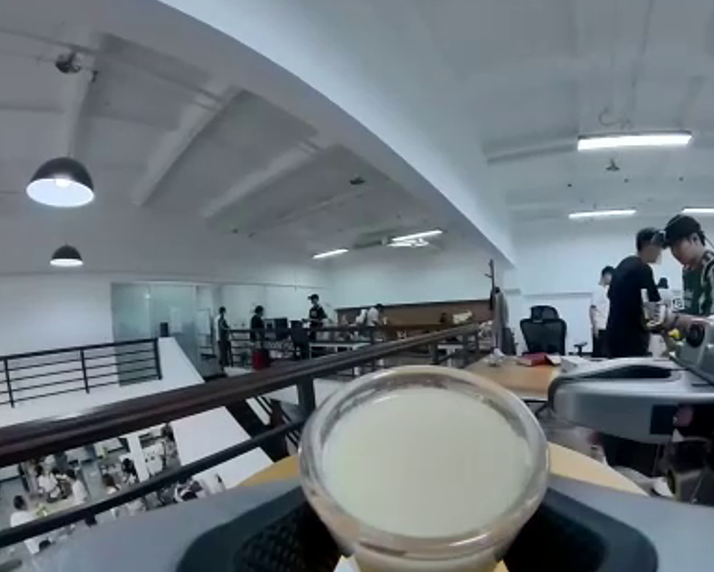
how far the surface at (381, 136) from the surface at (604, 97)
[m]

3.07 m

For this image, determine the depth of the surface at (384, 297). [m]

6.95 m

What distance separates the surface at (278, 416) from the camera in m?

5.13 m

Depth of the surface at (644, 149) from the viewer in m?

2.79 m

